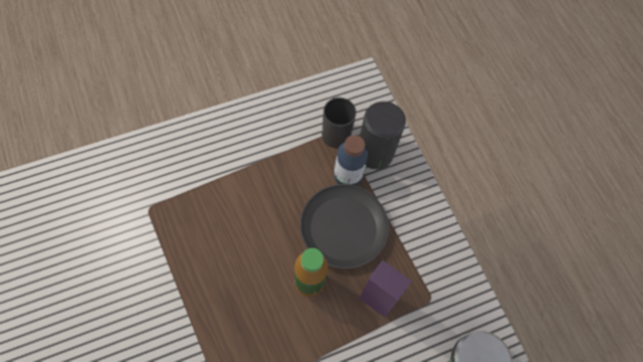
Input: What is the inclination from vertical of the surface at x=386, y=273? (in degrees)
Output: Approx. 90 degrees
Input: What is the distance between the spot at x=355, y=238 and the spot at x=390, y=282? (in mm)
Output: Approx. 161 millimeters
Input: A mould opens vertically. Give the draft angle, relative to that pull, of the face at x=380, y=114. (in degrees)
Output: Approx. 90 degrees
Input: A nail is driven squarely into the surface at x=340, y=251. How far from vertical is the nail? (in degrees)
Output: Approx. 0 degrees
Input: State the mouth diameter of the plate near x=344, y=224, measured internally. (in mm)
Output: Approx. 139 millimeters
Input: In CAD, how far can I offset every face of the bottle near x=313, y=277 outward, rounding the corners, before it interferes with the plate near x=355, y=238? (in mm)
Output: Approx. 9 millimeters
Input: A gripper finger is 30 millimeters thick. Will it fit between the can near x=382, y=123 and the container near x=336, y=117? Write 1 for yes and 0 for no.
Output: 0
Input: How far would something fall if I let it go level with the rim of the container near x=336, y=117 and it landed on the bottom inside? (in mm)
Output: Approx. 79 millimeters
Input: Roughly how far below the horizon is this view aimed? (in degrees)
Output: Approx. 66 degrees
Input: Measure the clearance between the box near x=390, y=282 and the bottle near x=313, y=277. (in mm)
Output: Approx. 58 millimeters
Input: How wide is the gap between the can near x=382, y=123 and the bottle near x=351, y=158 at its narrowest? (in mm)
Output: Approx. 7 millimeters
